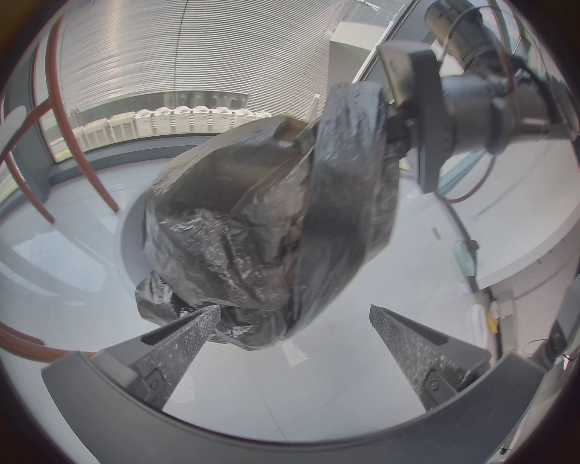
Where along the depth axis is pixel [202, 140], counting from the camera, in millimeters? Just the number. 537
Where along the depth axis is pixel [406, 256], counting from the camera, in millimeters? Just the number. 712
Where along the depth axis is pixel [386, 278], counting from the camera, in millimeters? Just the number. 583
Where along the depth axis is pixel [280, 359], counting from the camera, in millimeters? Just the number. 324
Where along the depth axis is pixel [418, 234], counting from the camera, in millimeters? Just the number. 884
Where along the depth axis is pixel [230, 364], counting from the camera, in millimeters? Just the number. 282
